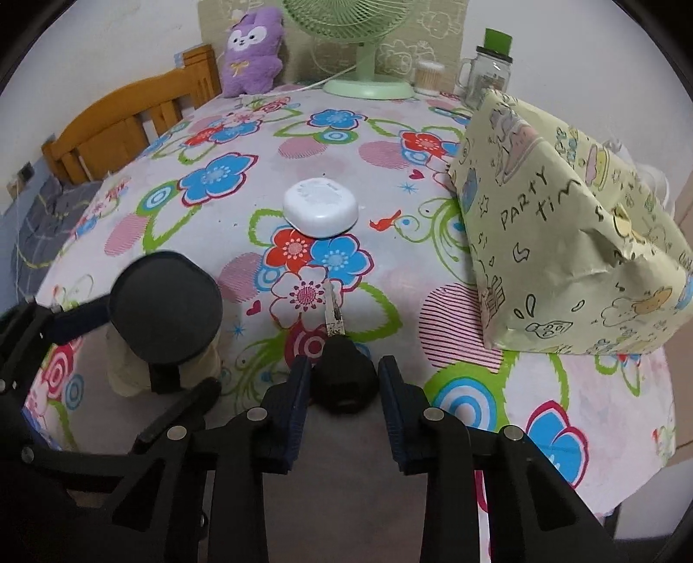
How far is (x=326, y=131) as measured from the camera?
10.52 inches

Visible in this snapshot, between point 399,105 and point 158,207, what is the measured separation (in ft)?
1.226

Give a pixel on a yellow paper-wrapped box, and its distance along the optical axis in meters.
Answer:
[563, 225], 0.066 meters

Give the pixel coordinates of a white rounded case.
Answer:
(321, 208)

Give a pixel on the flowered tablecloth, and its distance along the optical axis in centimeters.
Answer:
(260,130), 27.9 centimeters

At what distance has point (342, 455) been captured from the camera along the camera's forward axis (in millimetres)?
104

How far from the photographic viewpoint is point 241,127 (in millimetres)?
291

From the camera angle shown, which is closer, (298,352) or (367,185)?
(298,352)

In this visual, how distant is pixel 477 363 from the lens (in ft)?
0.413

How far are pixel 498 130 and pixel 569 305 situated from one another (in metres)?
0.099

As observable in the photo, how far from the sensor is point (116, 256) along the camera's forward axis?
0.554 ft

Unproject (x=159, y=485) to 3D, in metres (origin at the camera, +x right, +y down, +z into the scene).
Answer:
(-0.052, 0.053, 0.046)

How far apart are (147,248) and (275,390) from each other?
6.79 inches

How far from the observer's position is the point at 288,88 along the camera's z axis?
1.349 ft

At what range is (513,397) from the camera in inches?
4.52

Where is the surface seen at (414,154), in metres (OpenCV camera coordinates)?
(0.072, -0.146, 0.239)

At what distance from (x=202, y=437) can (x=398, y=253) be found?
0.475ft

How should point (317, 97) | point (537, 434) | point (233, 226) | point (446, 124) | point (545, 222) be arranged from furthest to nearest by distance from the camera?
1. point (317, 97)
2. point (446, 124)
3. point (233, 226)
4. point (537, 434)
5. point (545, 222)

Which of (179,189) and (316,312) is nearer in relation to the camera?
(316,312)

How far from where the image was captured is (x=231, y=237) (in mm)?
174
